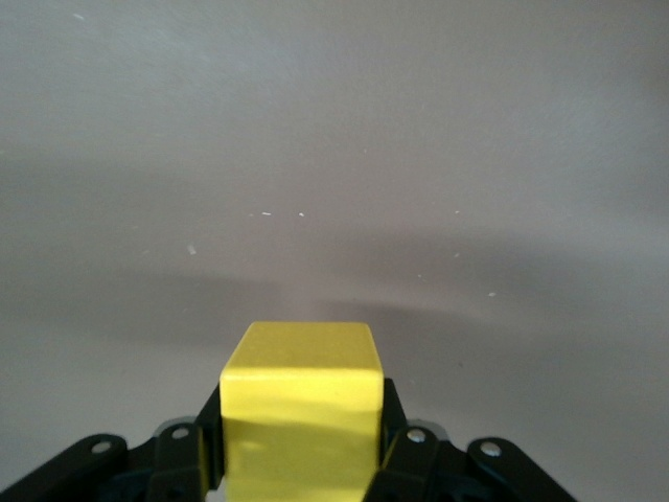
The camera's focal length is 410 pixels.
Q1. Report the depth value at the spot at (550, 154).
A1. That's 0.235m.

Q2. Tell me the distance from the camera to the spot at (408, 448).
A2. The spot at (408, 448) sits about 0.109m away.

Q3. Depth of the spot at (64, 441) from the viewer?
A3. Close to 0.293m.

Q4. What distance is the spot at (185, 188) from the camera at?
A4. I'd say 0.247m.

Q5. What's the range from the camera to the spot at (391, 37)?
A5. It's 0.223m away.

Q6. Tell me the distance from the camera to the spot at (136, 91).
A6. 0.234m, roughly.

Q7. Find the distance between the spot at (133, 394) and the camera.
A7. Approximately 0.282m.

